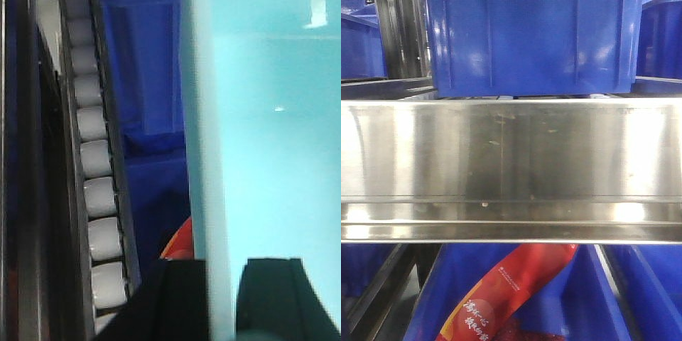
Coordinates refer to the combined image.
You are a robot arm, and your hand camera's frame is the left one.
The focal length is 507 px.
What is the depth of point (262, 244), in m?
0.215
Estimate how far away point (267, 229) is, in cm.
21.7
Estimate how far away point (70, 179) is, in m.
0.406
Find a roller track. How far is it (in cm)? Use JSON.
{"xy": [93, 149], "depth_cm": 41.0}
